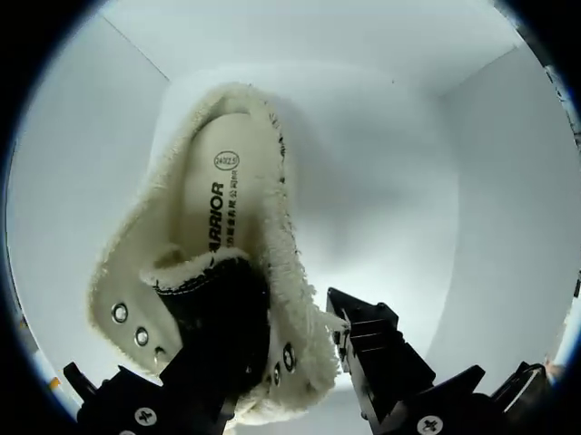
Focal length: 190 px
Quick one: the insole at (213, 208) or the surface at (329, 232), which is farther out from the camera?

The surface at (329, 232).

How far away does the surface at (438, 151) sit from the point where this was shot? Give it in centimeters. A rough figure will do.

13 cm.

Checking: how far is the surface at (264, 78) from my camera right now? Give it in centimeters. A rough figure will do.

Somewhere near 13 cm.

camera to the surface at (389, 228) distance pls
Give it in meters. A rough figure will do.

Maybe 0.14 m.

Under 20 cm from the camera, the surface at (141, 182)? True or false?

True.

